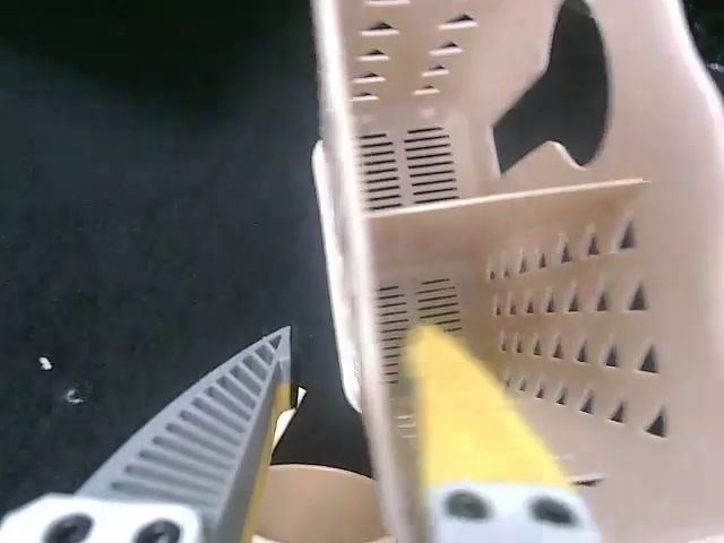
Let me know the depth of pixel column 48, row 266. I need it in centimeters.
Approximately 24.5 centimeters.
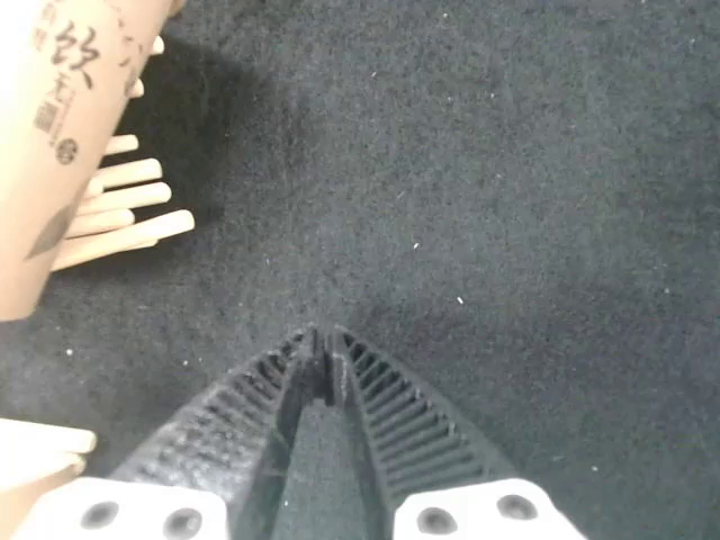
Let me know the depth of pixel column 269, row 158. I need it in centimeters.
Approximately 14.3 centimeters.
